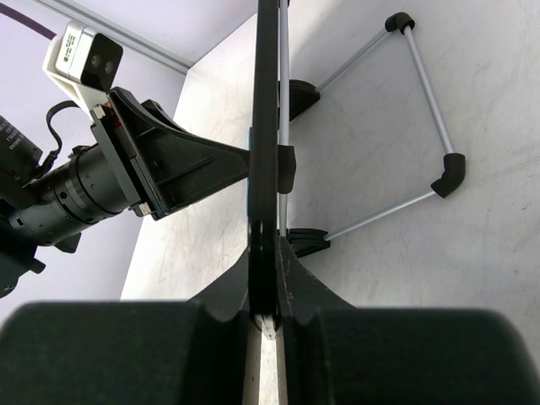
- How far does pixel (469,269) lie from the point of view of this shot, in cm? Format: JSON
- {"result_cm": 16.9}
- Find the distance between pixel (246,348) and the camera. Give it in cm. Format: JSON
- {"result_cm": 5.6}
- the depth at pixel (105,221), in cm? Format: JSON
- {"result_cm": 76.6}
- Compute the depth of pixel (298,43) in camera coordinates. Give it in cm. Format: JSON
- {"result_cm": 38.1}
